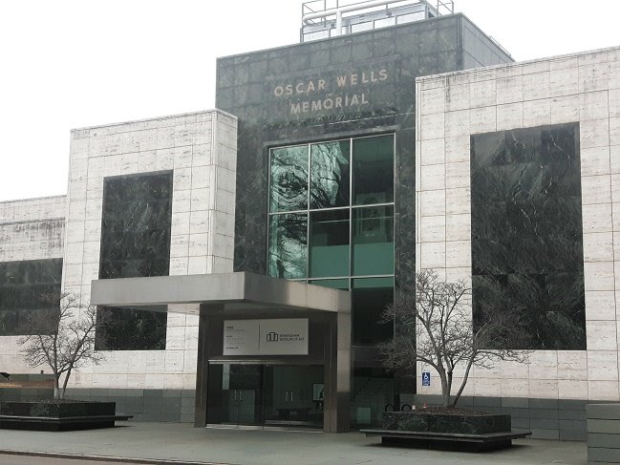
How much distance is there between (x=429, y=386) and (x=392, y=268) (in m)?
4.46

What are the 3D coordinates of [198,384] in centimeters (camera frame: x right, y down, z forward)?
(-392, 533, 3030)

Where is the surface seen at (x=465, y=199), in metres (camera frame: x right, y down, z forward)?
(5.20, -1.12, 28.84)

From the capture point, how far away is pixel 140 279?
24956 mm

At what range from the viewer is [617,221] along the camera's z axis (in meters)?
26.4

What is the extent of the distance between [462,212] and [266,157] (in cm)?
872

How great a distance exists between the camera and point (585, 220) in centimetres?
2693

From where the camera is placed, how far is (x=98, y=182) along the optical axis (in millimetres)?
36099

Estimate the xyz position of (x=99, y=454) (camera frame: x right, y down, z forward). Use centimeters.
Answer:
(-520, 548, 2135)

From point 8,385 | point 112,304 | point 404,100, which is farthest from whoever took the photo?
point 8,385

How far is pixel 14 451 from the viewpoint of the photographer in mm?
22035

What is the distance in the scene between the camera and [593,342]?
26.2 meters

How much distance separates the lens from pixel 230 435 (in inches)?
1038

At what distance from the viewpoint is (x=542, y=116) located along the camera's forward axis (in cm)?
2818

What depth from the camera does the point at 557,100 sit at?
28011 mm

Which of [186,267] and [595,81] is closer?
[595,81]

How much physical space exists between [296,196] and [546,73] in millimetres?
10199

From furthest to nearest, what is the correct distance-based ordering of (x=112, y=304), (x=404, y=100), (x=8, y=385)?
(x=8, y=385) → (x=404, y=100) → (x=112, y=304)

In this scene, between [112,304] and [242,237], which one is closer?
[112,304]

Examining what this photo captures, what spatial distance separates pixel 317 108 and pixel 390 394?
11.0 m

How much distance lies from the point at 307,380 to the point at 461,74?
11.7 meters

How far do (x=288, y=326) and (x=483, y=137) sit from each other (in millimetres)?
9113
